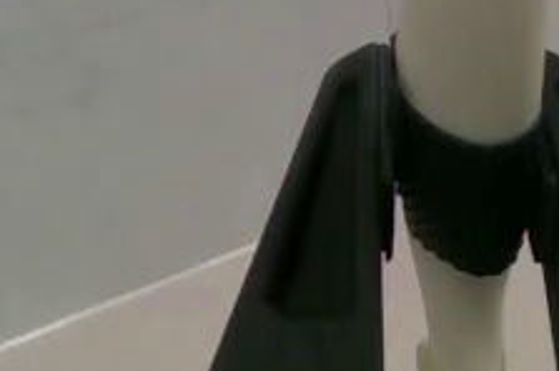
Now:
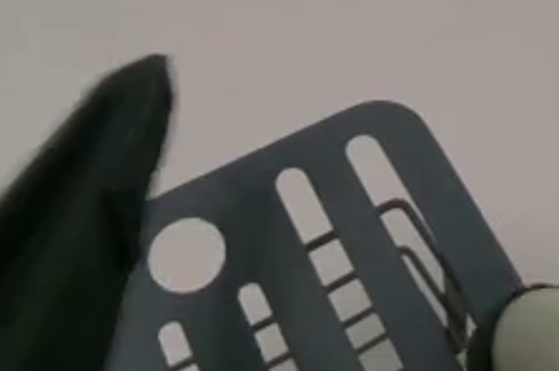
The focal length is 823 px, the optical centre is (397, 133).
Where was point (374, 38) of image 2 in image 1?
out of view
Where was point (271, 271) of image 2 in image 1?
out of view
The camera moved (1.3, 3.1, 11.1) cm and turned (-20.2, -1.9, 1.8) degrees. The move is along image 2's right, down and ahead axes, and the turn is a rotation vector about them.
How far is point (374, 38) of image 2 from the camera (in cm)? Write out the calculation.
Match in image 1: out of view, so can't triangulate
Estimated depth: about 50.2 cm
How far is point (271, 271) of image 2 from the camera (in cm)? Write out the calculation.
Match in image 1: out of view, so can't triangulate
Estimated depth: about 18.0 cm
